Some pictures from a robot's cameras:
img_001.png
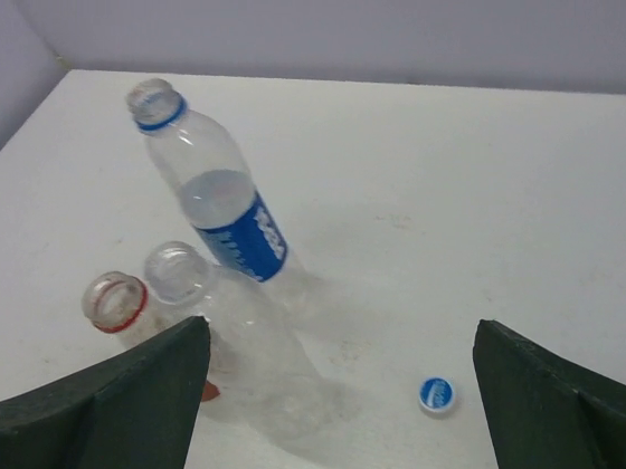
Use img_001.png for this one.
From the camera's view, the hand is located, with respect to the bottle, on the right.
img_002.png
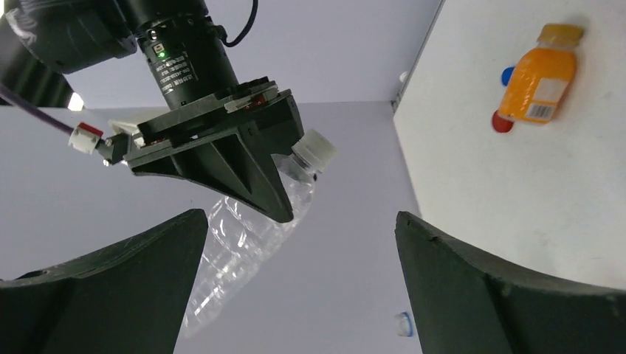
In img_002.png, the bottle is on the right.
